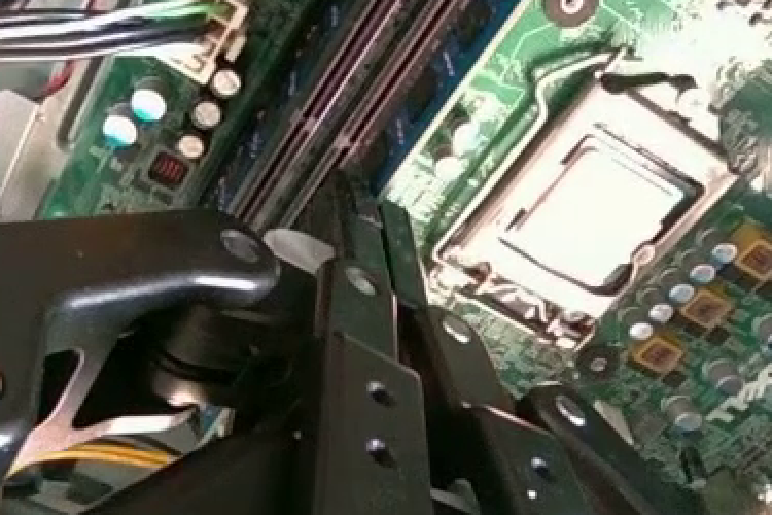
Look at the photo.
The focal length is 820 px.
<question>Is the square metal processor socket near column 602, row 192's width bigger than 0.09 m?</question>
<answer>No</answer>
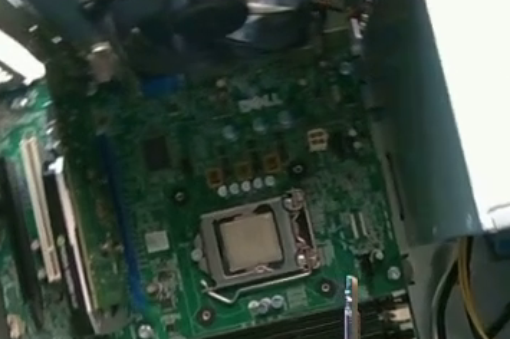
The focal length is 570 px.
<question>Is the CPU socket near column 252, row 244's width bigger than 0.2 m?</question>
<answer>No</answer>
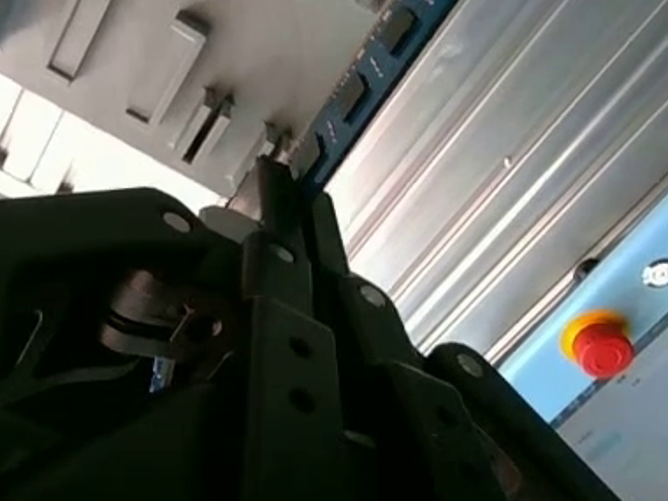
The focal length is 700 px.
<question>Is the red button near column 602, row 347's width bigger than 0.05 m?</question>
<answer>No</answer>
